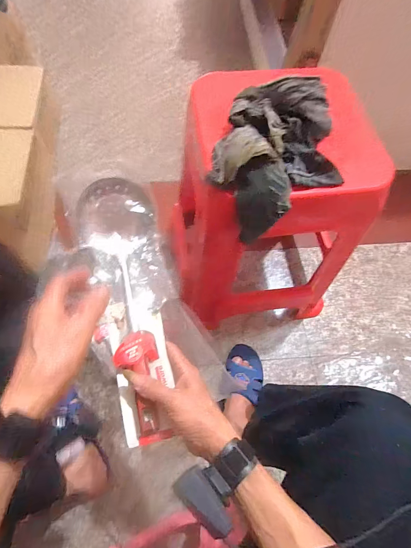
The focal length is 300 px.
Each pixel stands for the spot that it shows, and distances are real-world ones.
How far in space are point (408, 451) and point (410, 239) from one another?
59.55 inches

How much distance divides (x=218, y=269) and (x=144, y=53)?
47.62 inches

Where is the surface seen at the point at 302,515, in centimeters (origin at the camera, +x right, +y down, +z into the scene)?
(10.4, 25.7, 32.1)

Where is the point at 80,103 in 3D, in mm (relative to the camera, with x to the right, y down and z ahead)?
(-481, -653, 1156)

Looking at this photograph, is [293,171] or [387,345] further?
[387,345]

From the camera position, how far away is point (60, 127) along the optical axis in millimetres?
1088

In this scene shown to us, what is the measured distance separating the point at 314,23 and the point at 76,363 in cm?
101.7

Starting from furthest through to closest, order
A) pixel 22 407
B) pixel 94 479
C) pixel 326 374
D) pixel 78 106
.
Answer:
pixel 78 106 → pixel 326 374 → pixel 94 479 → pixel 22 407

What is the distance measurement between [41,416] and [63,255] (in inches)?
26.29

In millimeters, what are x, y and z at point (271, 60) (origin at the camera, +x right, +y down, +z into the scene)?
(266, -859, 1212)

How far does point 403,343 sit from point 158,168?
37.15 inches

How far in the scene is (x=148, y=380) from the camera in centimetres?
38.0

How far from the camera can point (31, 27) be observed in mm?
1315

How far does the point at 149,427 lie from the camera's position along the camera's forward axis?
0.38 meters

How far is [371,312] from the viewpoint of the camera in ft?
2.88

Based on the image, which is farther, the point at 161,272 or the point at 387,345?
the point at 387,345

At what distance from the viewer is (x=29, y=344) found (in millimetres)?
283

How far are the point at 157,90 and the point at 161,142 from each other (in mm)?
275

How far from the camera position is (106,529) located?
653 mm

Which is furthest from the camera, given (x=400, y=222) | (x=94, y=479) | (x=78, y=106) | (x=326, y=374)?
(x=400, y=222)

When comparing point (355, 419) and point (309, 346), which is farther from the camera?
point (309, 346)

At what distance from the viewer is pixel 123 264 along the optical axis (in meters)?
0.46

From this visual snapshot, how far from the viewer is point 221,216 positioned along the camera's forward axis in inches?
18.77
